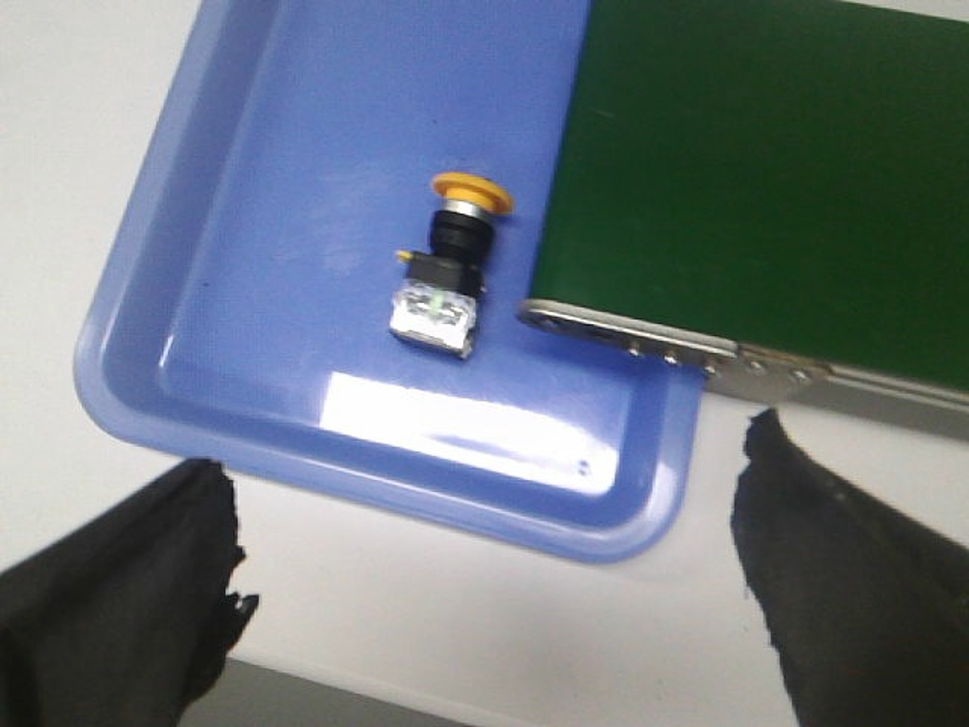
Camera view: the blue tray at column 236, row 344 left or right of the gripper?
Left.
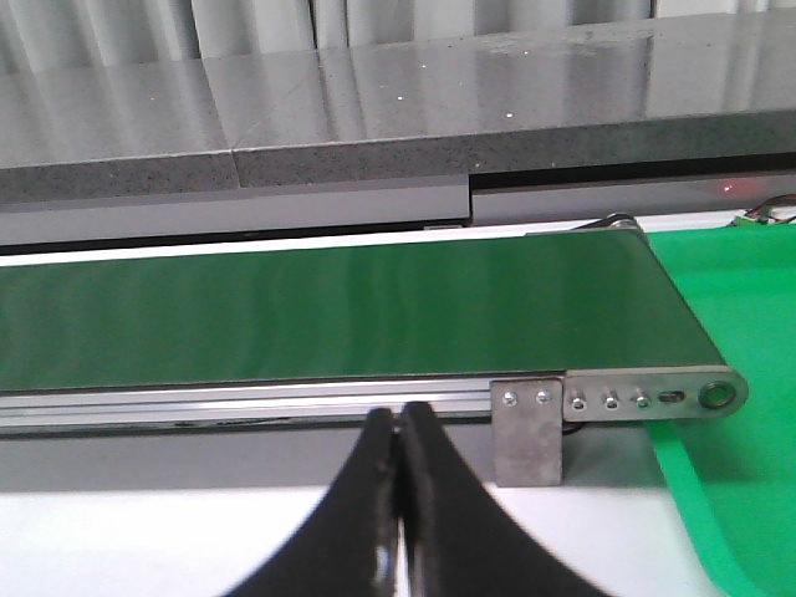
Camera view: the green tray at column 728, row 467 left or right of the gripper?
Right.
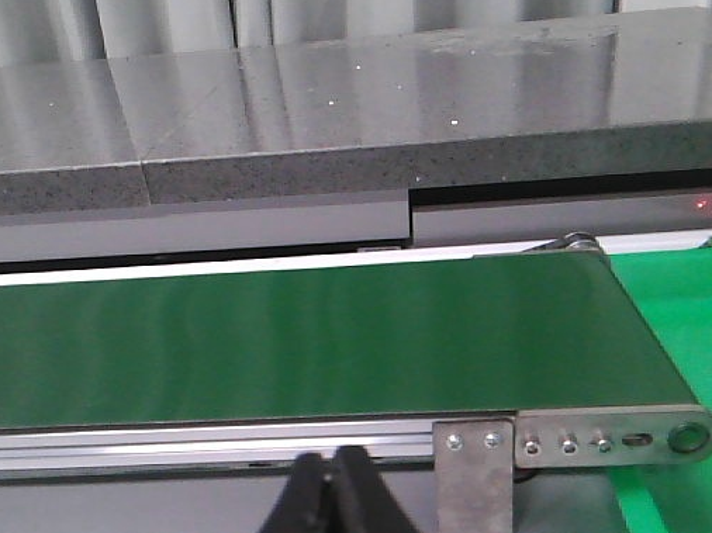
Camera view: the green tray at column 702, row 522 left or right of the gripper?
Right.
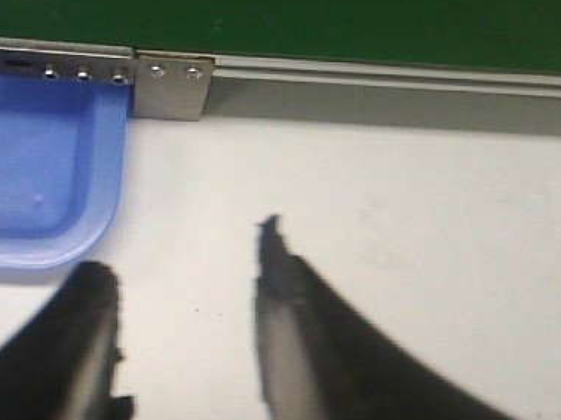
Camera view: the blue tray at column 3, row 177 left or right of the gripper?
Left.
